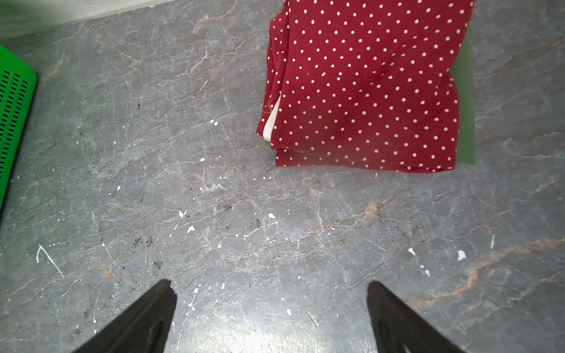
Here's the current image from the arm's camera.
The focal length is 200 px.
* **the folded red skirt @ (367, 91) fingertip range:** 19.1 cm
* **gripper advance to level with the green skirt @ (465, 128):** 16.5 cm
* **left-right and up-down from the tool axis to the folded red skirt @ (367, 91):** Right by 9.3 cm, then up by 7.0 cm
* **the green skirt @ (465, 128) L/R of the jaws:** Right
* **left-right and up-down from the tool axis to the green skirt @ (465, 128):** Right by 22.0 cm, then up by 3.3 cm
